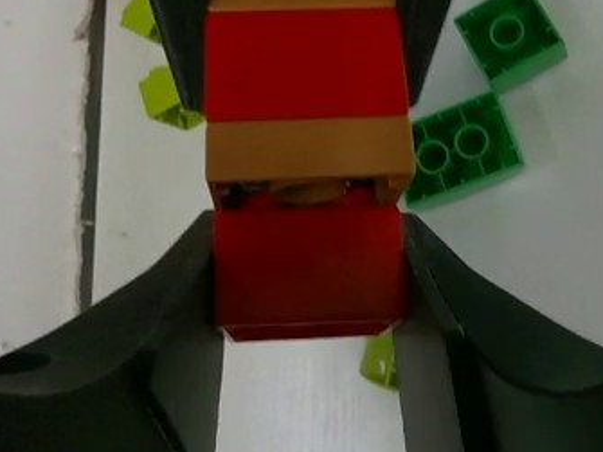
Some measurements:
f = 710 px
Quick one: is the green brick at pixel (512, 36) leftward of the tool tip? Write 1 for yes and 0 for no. 0
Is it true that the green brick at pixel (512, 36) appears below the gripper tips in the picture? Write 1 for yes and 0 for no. 0.
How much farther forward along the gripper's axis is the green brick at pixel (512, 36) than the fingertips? Around 12.7 centimetres to go.
